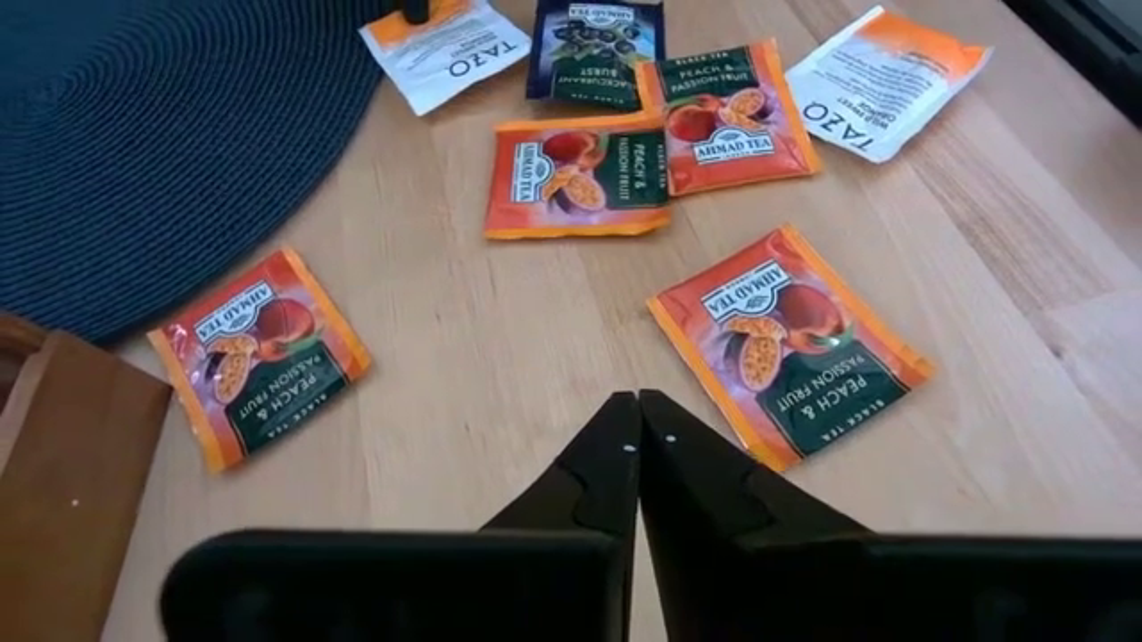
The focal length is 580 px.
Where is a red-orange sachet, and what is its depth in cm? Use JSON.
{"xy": [791, 339], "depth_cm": 19.8}
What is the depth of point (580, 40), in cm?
28.4
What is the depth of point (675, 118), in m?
0.253
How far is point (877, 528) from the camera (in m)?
0.172
